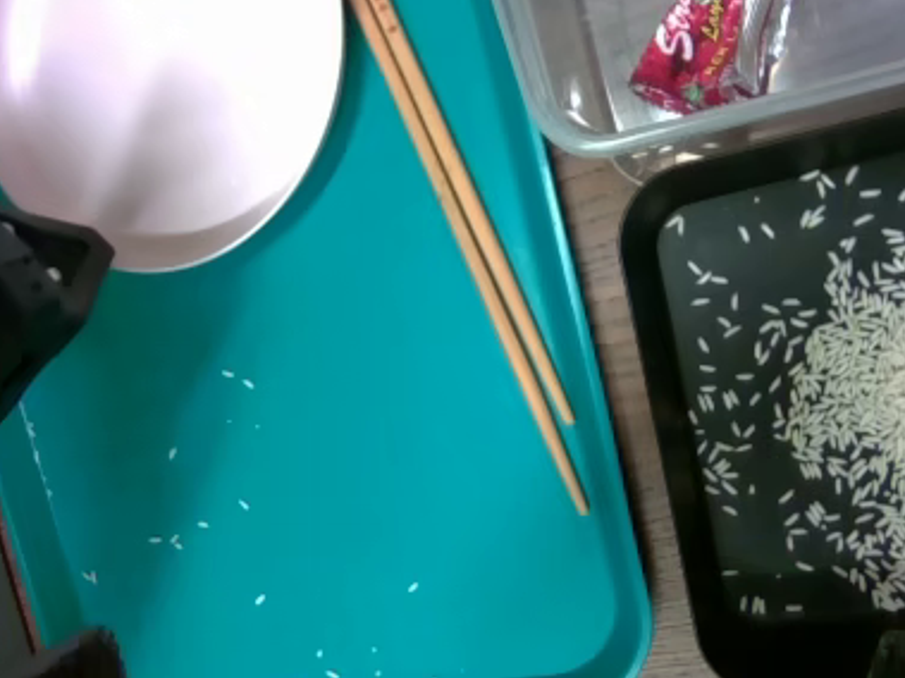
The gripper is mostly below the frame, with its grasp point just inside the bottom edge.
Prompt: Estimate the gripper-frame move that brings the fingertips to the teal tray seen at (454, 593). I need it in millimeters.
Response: 17 mm left / 148 mm down / 196 mm forward.

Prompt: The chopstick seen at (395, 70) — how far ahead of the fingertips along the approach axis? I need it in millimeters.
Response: Around 255 mm.

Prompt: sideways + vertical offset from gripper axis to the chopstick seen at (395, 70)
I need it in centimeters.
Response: 4.0 cm left / 5.9 cm up.

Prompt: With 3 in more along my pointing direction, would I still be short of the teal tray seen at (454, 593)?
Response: Yes.

